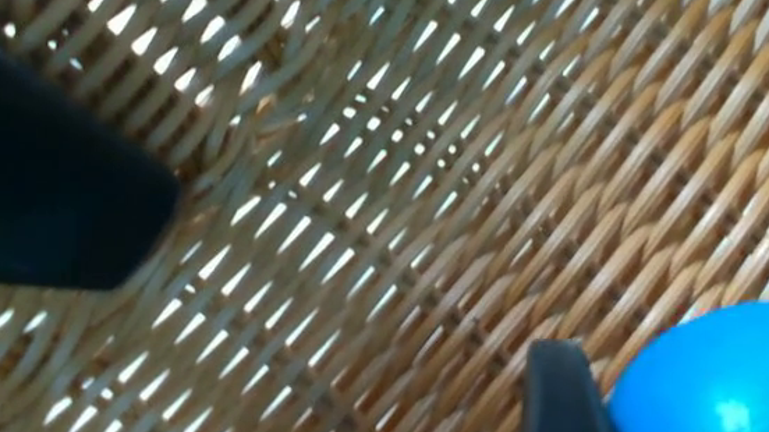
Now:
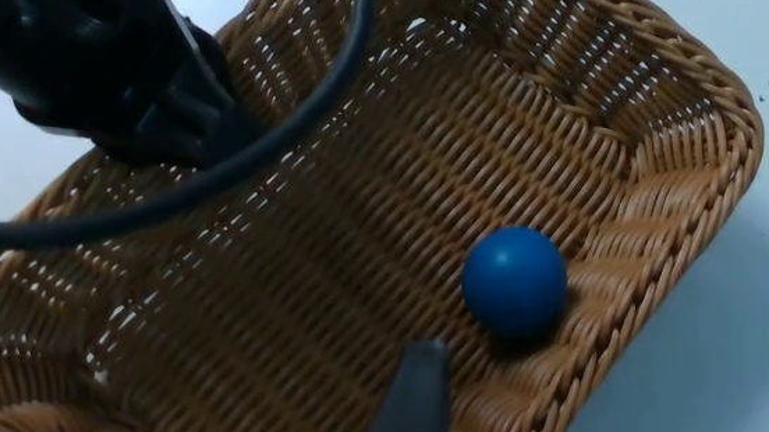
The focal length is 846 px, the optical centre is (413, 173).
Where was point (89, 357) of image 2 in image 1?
out of view
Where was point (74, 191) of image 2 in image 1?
out of view
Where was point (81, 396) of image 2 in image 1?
out of view
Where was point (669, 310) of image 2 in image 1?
out of view
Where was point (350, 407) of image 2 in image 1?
out of view
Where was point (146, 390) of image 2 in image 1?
out of view
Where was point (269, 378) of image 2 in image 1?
out of view
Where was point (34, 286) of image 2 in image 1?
out of view
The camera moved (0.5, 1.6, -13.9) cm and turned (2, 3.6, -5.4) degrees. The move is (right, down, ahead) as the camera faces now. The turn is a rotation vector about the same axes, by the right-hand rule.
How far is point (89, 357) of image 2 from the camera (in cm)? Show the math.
In image 1: out of view, so can't triangulate
Depth by eye: about 36.0 cm
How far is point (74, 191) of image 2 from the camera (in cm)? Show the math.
In image 1: out of view, so can't triangulate
Depth by eye: about 33.1 cm
